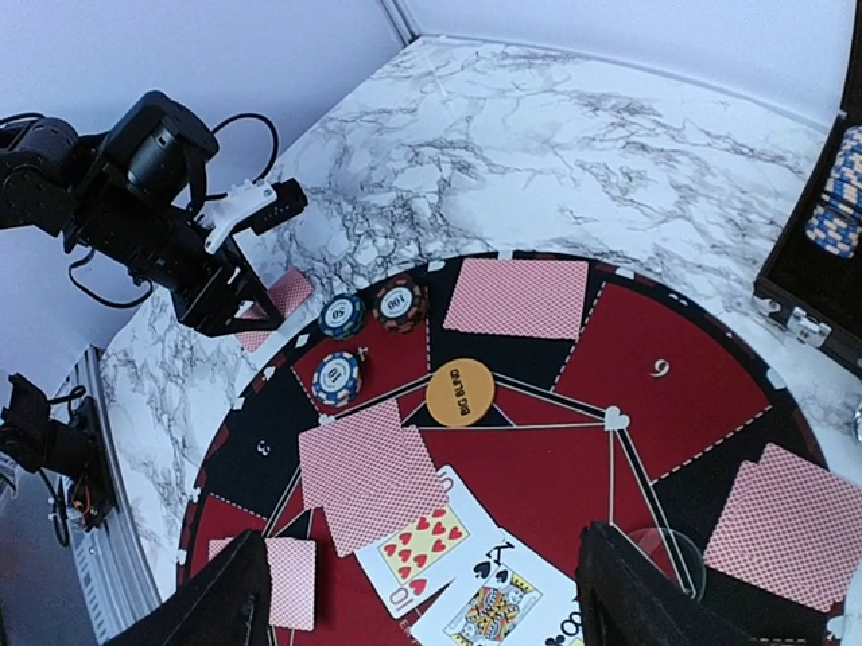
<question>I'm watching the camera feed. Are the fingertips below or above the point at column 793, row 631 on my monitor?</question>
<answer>above</answer>
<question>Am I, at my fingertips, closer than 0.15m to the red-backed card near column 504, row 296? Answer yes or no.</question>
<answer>no</answer>
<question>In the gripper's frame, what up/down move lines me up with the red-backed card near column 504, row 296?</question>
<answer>0.045m down</answer>
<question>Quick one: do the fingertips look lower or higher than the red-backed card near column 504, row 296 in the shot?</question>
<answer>lower</answer>
